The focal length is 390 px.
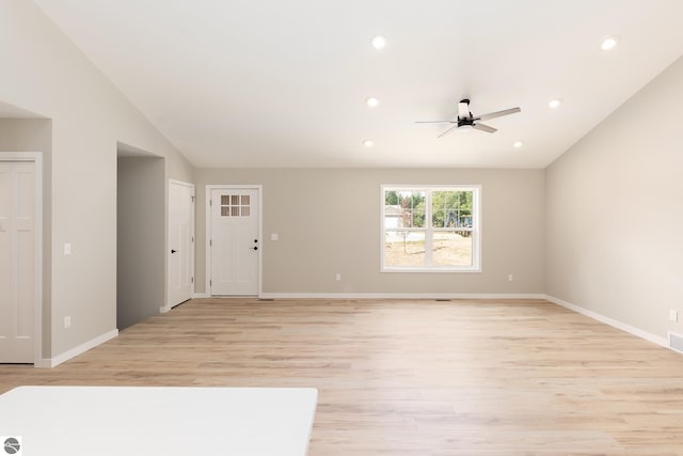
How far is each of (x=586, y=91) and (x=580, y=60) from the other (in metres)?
0.71

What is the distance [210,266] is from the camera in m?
6.97

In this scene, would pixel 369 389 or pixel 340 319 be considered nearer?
pixel 369 389

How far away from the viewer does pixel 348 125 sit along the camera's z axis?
5449 millimetres

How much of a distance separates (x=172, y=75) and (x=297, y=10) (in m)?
1.78

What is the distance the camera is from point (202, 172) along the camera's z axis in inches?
275

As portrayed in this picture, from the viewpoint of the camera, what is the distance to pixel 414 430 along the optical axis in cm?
247

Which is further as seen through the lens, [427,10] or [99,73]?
[99,73]

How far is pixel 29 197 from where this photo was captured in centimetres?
362

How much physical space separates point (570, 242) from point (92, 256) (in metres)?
6.59

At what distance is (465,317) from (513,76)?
3199 millimetres

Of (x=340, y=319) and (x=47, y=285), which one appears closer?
(x=47, y=285)

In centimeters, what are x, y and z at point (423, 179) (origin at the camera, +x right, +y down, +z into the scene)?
(147, -87, 698)

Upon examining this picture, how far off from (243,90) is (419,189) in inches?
146

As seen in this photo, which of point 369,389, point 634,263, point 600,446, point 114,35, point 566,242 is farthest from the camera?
point 566,242

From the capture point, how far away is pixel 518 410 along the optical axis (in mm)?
2736

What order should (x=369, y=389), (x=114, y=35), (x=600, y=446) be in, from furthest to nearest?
(x=114, y=35) > (x=369, y=389) > (x=600, y=446)

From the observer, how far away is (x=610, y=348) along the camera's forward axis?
412 centimetres

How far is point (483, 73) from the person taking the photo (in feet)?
13.9

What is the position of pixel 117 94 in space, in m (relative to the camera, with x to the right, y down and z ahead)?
(-2.66, -1.59, 4.60)

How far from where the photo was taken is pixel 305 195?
6.96 meters

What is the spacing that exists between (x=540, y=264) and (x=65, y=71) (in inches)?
287

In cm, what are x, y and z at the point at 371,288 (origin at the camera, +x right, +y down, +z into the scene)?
(55, 109, 693)
